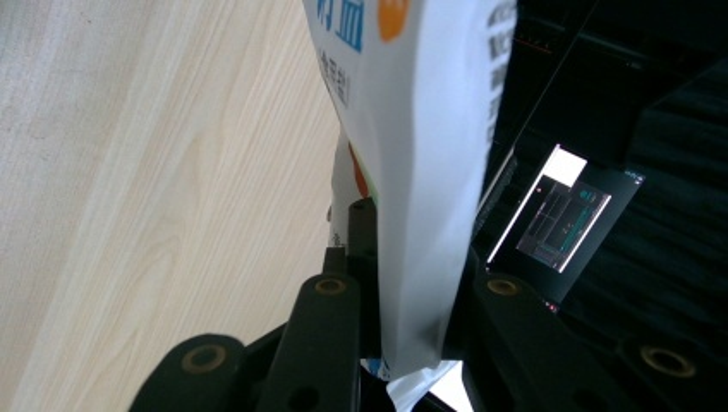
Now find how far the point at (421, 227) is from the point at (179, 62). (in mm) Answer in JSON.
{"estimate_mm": 192}
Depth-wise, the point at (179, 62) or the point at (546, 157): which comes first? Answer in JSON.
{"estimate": "point at (179, 62)"}
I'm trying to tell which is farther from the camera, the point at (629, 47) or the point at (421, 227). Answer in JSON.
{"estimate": "point at (629, 47)"}
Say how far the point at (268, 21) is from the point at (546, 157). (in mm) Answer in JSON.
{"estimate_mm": 1216}
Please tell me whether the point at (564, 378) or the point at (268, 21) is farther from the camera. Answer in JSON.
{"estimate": "point at (268, 21)"}
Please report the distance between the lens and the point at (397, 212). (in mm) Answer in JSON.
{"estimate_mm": 65}
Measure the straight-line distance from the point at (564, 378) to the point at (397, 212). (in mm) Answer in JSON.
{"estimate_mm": 34}
